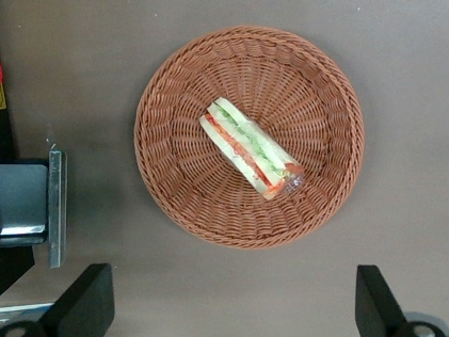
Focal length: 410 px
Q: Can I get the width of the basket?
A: 29.5 cm
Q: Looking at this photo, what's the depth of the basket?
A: 54.9 cm
